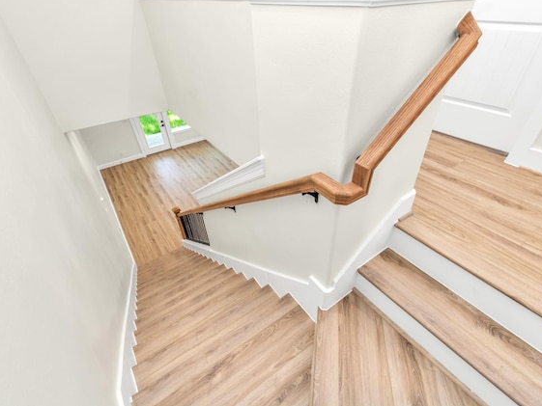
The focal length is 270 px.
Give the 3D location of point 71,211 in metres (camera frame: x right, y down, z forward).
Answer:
(-1.27, 0.06, 1.74)

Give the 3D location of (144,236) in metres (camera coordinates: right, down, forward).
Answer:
(-2.16, 0.58, 4.65)

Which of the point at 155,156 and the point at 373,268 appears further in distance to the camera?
the point at 155,156

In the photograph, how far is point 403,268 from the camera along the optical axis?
4.68ft

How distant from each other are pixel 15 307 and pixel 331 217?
3.47ft

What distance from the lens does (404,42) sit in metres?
0.84

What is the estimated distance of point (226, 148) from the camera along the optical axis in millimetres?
2317

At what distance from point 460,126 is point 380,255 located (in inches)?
61.1

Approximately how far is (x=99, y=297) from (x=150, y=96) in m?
2.18

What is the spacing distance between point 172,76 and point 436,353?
2.95 m

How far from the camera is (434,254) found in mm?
1326

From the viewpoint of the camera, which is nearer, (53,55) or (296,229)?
(296,229)

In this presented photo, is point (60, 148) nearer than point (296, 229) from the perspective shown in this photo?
No

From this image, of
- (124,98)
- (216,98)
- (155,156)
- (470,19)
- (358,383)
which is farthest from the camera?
(155,156)

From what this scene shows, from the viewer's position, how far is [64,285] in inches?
46.2

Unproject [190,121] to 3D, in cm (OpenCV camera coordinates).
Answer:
(-82, -84, 277)

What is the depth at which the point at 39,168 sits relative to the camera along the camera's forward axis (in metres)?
1.42

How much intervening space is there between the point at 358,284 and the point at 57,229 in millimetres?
1568

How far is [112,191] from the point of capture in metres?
5.74

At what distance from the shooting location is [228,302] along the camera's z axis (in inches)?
78.9

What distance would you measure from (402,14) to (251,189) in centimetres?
111

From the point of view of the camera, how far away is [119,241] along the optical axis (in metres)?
3.38

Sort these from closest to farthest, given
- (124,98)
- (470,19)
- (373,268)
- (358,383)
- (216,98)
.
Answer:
(470,19)
(358,383)
(373,268)
(216,98)
(124,98)
